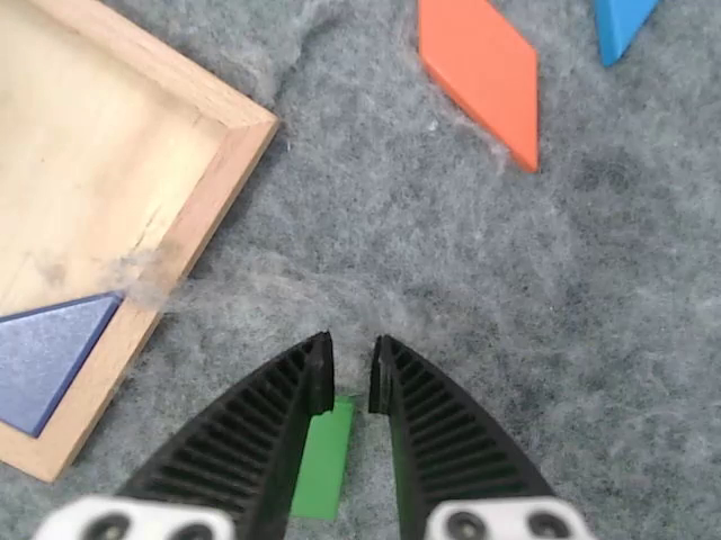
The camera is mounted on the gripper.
(1) what is distance of the spot at pixel (400, 317) to the camera
Answer in a sentence.
Solution: The spot at pixel (400, 317) has a depth from the camera of 15.8 cm.
(2) Q: distance between the spot at pixel (379, 43) and the spot at pixel (400, 317)? Answer in a sentence.
Solution: The Euclidean distance from the spot at pixel (379, 43) to the spot at pixel (400, 317) measures 8.4 cm.
(3) What's the camera depth reading for the spot at pixel (504, 124)? Answer in a sentence.
Solution: The distance from the camera to the spot at pixel (504, 124) is 15.5 cm.
(4) What's the distance from my viewpoint to the spot at pixel (477, 487)? Answer in a sentence.
Solution: The camera sees the spot at pixel (477, 487) at a depth of 8.3 cm.
(5) Depth to the spot at pixel (570, 47), please. Answer in a sentence.
Solution: Measured from the camera, the spot at pixel (570, 47) is 16.3 cm away.
(6) Find the depth of the spot at pixel (379, 43). Answer in a sentence.
Solution: In this image, the depth of the spot at pixel (379, 43) is roughly 15.6 cm.
(7) What is the depth value of the spot at pixel (582, 396)? Answer in a sentence.
Solution: The spot at pixel (582, 396) lies at roughly 16.8 cm from the camera.
(8) How much distance separates the camera from the spot at pixel (389, 512)? Answer in a sentence.
Solution: The range from the camera to the spot at pixel (389, 512) is 16.3 cm.
